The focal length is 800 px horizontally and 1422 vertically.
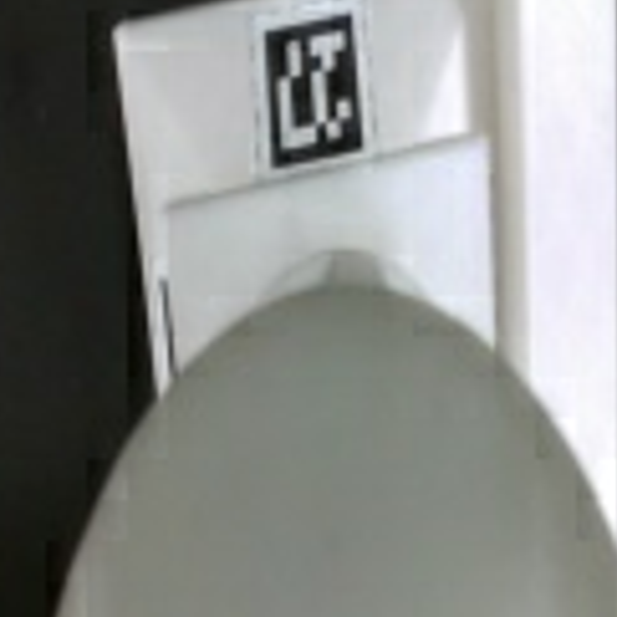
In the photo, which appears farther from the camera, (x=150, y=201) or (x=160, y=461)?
(x=150, y=201)

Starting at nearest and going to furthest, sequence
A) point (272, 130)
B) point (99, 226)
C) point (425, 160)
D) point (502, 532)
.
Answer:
point (502, 532)
point (425, 160)
point (272, 130)
point (99, 226)

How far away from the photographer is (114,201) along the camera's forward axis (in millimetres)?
197

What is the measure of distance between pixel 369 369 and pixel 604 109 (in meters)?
0.111

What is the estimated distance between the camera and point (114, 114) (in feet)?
0.637

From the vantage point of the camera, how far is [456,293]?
137mm

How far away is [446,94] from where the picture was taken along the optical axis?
17.8cm

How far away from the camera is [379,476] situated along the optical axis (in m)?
0.072

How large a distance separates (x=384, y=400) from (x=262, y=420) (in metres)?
0.011

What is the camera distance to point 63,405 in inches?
8.04

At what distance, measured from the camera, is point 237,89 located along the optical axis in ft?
0.584

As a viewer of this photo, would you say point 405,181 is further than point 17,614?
No

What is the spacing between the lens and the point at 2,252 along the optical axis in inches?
7.80

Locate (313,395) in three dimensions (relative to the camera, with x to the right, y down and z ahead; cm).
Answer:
(0.0, 0.4, 7.4)

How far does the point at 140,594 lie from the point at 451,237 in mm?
78

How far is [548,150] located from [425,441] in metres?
0.106

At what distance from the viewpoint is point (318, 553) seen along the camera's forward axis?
0.235 feet

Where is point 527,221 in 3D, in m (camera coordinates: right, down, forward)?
(0.046, -0.010, 0.170)

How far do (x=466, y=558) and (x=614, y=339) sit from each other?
117 millimetres

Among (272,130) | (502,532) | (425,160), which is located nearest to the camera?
(502,532)

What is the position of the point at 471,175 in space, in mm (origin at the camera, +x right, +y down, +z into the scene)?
(27, -13, 135)

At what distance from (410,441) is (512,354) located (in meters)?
0.117
